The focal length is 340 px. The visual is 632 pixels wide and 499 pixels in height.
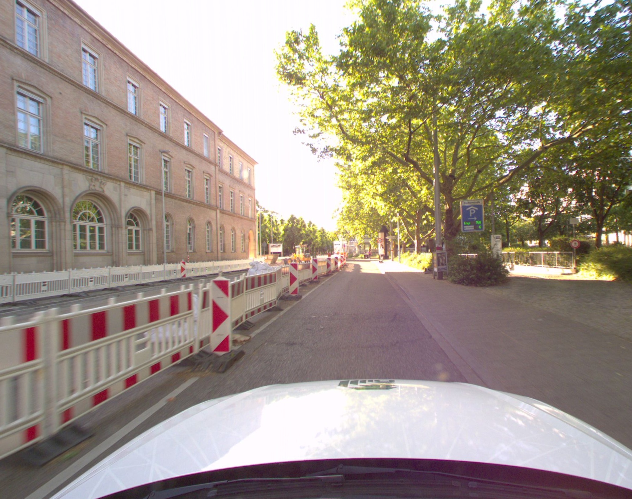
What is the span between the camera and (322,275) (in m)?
21.2

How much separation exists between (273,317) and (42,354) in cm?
567

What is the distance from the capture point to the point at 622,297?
26.0 ft

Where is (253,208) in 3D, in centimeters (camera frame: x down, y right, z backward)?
(-525, -775, -4584)

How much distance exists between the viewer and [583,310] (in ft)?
22.2

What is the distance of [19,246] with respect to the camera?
16.2m

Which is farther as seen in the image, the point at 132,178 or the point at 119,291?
the point at 132,178

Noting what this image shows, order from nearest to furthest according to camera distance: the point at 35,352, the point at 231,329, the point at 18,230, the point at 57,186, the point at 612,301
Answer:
1. the point at 35,352
2. the point at 231,329
3. the point at 612,301
4. the point at 18,230
5. the point at 57,186

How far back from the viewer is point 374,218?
48.4 m

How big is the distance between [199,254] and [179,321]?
2695 cm

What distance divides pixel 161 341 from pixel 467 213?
1524 centimetres

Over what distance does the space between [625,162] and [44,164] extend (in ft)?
93.7

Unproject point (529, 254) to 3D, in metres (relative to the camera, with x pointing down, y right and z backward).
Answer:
(0.38, 14.52, -21.56)

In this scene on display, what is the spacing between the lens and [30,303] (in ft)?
43.2

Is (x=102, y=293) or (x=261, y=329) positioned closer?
(x=261, y=329)

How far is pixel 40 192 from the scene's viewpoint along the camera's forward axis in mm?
16627

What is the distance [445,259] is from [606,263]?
6294 mm

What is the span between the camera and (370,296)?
11642 mm

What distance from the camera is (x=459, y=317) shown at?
717cm

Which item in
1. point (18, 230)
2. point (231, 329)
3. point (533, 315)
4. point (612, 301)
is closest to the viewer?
point (231, 329)

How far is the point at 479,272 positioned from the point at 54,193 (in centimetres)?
1886

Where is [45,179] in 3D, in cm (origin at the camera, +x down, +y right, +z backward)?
(-304, -1166, -1687)
